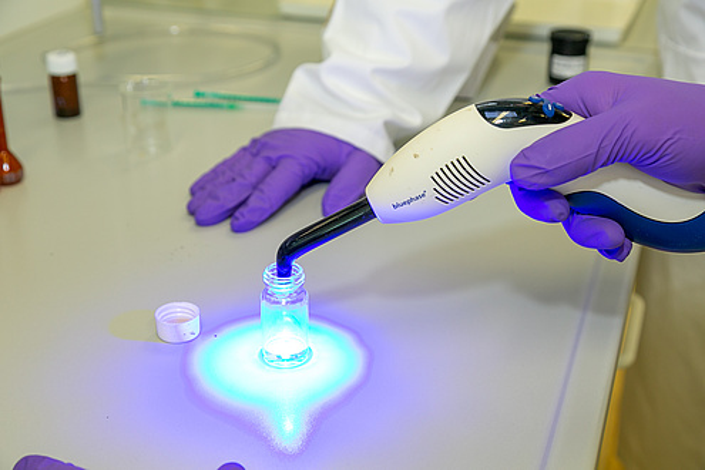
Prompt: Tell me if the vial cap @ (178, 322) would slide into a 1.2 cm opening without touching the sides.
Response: no

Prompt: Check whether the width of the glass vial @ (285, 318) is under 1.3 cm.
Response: no

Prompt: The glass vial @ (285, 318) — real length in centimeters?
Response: 6.1 cm

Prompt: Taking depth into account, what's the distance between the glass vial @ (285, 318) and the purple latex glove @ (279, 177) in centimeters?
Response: 17.1 cm

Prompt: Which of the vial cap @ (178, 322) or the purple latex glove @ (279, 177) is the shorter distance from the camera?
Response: the vial cap

